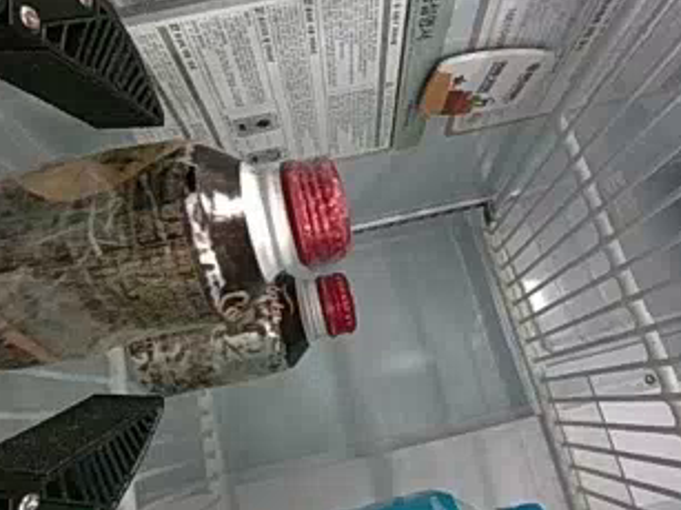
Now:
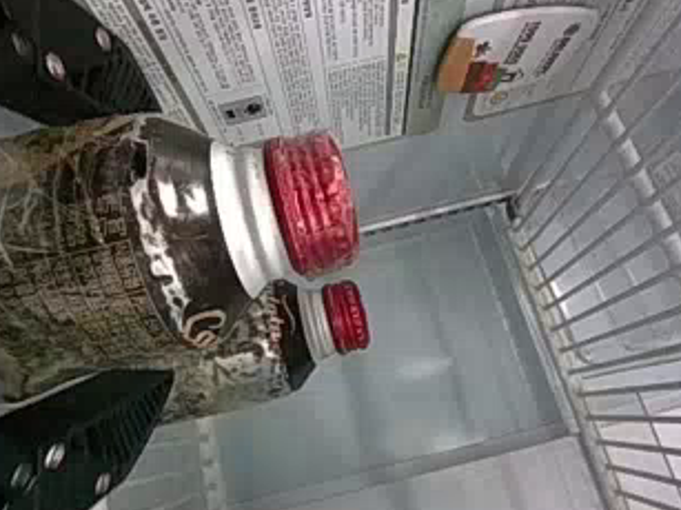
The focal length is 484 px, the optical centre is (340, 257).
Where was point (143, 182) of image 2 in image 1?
[194, 195]
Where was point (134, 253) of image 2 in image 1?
[187, 247]
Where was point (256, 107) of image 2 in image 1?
[265, 122]
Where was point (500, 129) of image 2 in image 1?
[476, 144]
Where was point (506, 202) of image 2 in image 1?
[484, 207]
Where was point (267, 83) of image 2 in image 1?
[276, 103]
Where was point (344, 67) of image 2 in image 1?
[342, 92]
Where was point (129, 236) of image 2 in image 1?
[184, 234]
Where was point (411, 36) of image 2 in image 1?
[398, 69]
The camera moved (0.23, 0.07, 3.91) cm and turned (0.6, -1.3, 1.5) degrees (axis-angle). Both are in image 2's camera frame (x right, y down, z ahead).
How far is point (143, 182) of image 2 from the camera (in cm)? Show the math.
Match in image 1: (194, 195)
Lens distortion: small
Corrected for the turn = (194, 195) rotated by (-0.6, 1.3, -1.5) degrees = (205, 204)
Shift in x = 205 - 143 = 62 px
Pixels from centre = 205 - 340 = -135 px
Depth = (focal length · move right - pixels from centre · move ahead) / shift = (484 · 0.23 - (-135) · 3.91) / 62 = (111.32 - (-527.85)) / 62 = 639.17 / 62 = 10.3 cm
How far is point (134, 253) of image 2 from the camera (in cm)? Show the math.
Match in image 1: (187, 247)
Lens distortion: small
Corrected for the turn = (187, 247) rotated by (-0.6, 1.3, -1.5) degrees = (199, 256)
Shift in x = 199 - 134 = 65 px
Pixels from centre = 199 - 340 = -141 px
Depth = (focal length · move right - pixels from centre · move ahead) / shift = (484 · 0.23 - (-141) · 3.91) / 65 = (111.32 - (-551.31)) / 65 = 662.63 / 65 = 10.2 cm
